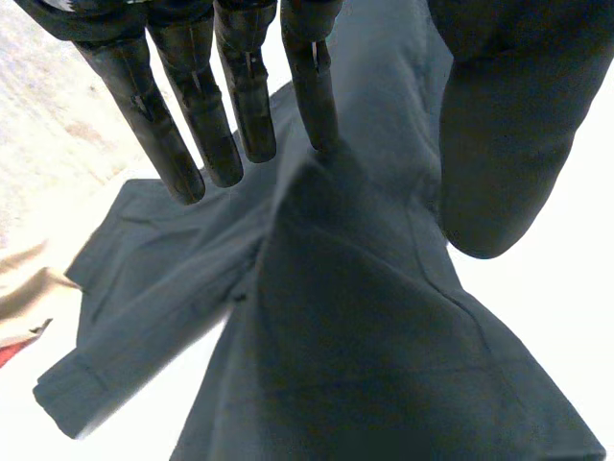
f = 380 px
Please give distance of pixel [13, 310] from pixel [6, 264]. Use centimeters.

I get 8.2 centimeters.

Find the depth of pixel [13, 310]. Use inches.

15.3 inches from the camera.

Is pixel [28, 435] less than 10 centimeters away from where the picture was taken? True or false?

False

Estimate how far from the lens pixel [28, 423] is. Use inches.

About 11.4 inches.

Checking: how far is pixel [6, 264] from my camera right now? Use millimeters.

The camera is 439 millimeters from pixel [6, 264].

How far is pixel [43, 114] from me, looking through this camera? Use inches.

It's about 26.4 inches away.

